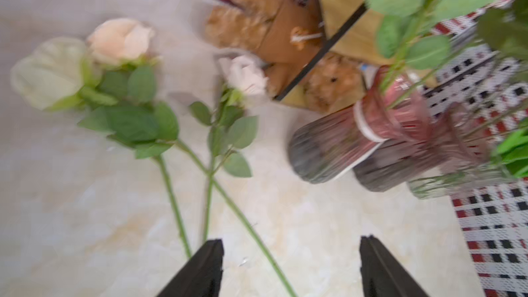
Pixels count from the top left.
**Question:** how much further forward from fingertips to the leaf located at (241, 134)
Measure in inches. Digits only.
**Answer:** 9.9

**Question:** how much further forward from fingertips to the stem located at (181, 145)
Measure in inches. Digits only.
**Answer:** 8.5

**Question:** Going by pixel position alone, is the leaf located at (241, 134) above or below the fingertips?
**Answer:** above

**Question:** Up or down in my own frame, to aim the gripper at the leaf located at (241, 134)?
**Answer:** down

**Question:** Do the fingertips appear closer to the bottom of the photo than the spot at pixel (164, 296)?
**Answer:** no

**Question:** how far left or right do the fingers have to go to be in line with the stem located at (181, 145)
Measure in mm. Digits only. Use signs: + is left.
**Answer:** 158

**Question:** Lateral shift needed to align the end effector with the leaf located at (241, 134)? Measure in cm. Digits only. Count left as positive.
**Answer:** 7.8

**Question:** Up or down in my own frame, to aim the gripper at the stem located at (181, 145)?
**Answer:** down

